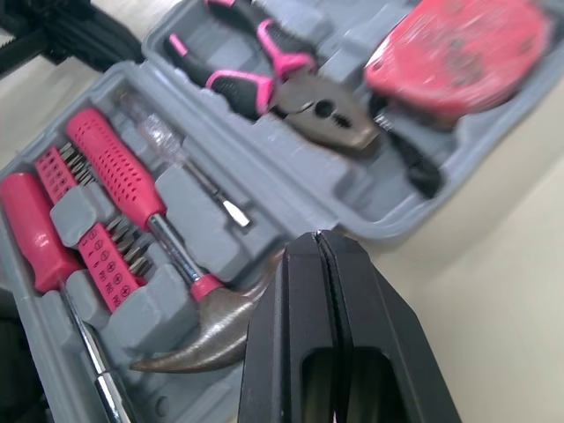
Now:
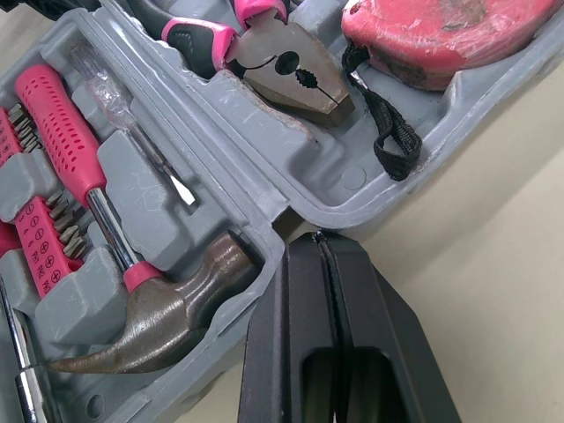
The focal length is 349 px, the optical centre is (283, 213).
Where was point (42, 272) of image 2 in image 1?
[111, 288]
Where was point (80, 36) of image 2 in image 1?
[128, 85]
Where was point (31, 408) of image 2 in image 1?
[113, 407]
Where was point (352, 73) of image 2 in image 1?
[378, 116]
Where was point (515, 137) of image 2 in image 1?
[509, 164]
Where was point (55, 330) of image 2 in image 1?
[130, 337]
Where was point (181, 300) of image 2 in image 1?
[250, 303]
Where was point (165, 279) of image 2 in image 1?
[229, 289]
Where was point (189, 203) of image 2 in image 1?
[243, 224]
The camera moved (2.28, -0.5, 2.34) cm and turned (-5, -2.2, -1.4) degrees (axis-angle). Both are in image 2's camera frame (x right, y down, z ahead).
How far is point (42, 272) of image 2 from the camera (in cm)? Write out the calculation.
Same point in image 1: (111, 288)
Lens distortion: small
Without the rotation = (111, 288) rotated by (5, 2.2, 1.4) degrees = (128, 252)
Parallax in x = 128 - 42 = 86 px
Pixels from centre = 128 - 283 = -155 px
Depth = (focal length × move right - pixels from centre × move ahead) / parallax = (349 × 2.28 - (-155) × 2.34) / 86 = (795.72 - (-362.7)) / 86 = 1158.42 / 86 = 13.5 cm
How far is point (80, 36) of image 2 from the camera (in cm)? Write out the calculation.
Same point in image 1: (128, 85)
Lens distortion: small
Without the rotation = (128, 85) rotated by (5, 2.2, 1.4) degrees = (142, 48)
Parallax in x = 142 - 80 = 62 px
Pixels from centre = 142 - 283 = -141 px
Depth = (focal length × move right - pixels from centre × move ahead) / parallax = (349 × 2.28 - (-141) × 2.34) / 62 = (795.72 - (-329.94)) / 62 = 1125.66 / 62 = 18.2 cm
